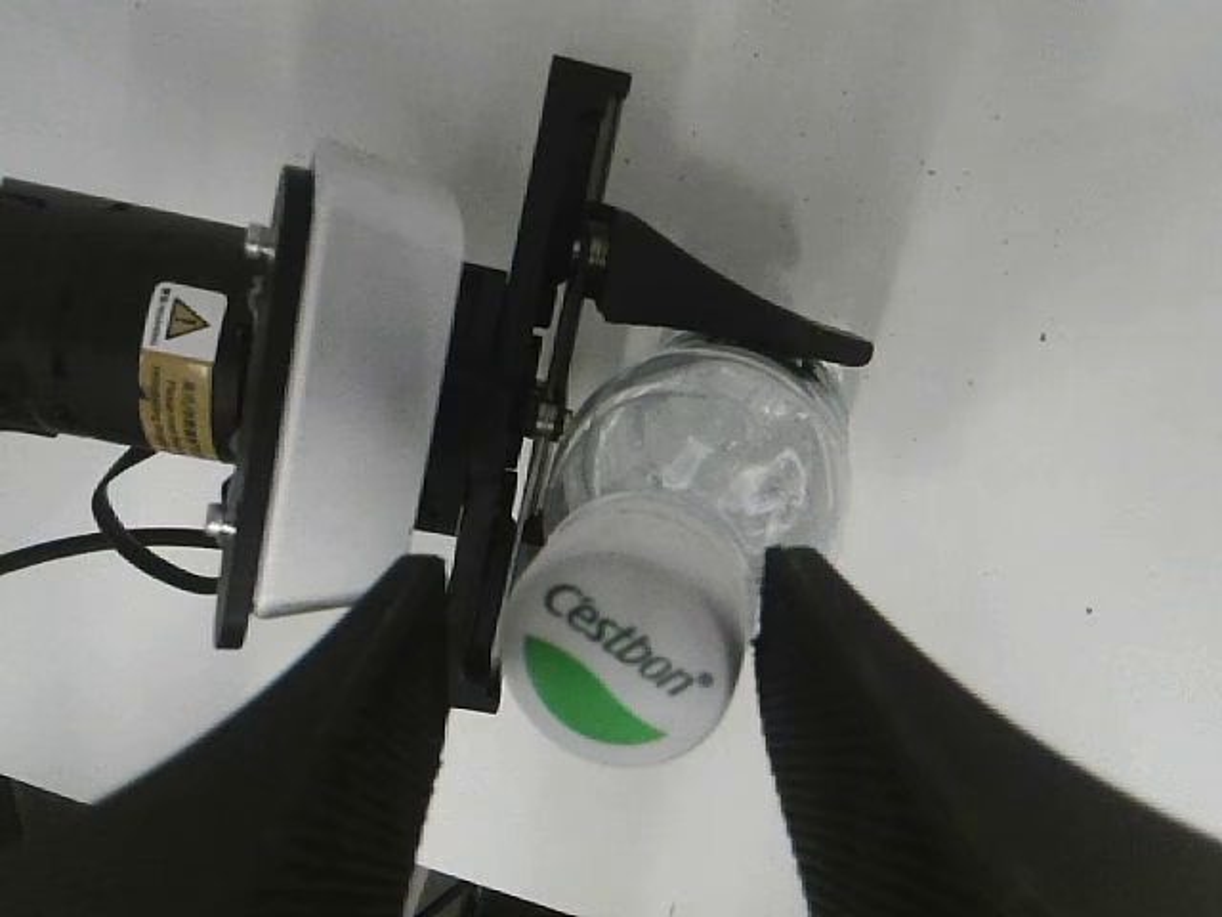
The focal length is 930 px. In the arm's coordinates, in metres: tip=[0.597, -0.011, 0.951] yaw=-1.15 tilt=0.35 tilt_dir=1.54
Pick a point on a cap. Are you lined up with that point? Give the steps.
Cap: at (621, 656)
Going straight down, the gripper lands at: (607, 620)
Offset right in the image ≈ 0.004 m
Offset up in the image ≈ 0.000 m
Image right, in the arm's axes = (cos(yaw), sin(yaw)) = (cos(-1.15), sin(-1.15)) = (0.408, -0.913)
Image up, in the arm's axes = (-sin(yaw), cos(yaw)) = (0.913, 0.408)
Move = offset right × image right + offset up × image up = 0.004 × (0.408, -0.913) + 0.000 × (0.913, 0.408) = (0.002, -0.004) m
New position = tip + move = (0.597, -0.011) + (0.002, -0.004) = (0.599, -0.015) m
Length of the move = √(0.002² + (-0.004)²) = 0.004 m
Lined up (within 0.02 m)? 0.004 < 0.02, so yes
